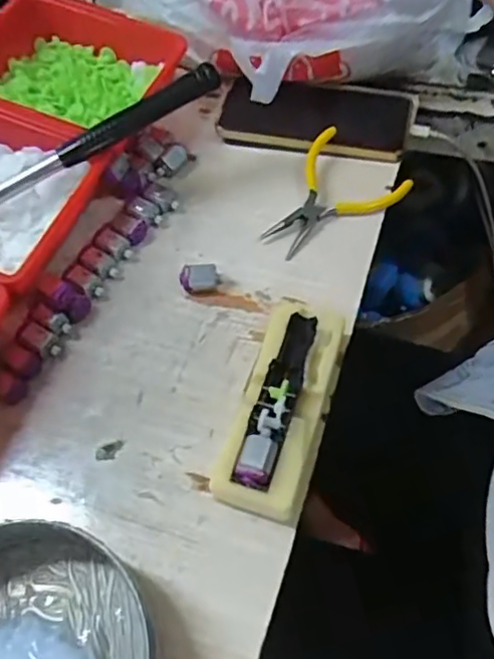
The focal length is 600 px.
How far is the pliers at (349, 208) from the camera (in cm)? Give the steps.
Edges: (336, 129), (261, 238)
True size parallel to the image plane ≈ 10.5 cm
Size in the image = √((336 - 261)² + (238 - 129)²) = 132 px
Distance from the camera = focal length · true size / size in the image = 600 · 10.5 / 132 = 47.7 cm
